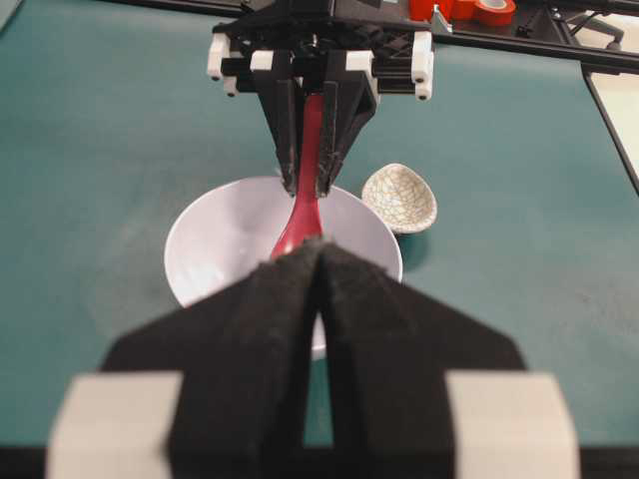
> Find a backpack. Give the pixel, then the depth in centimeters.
not visible
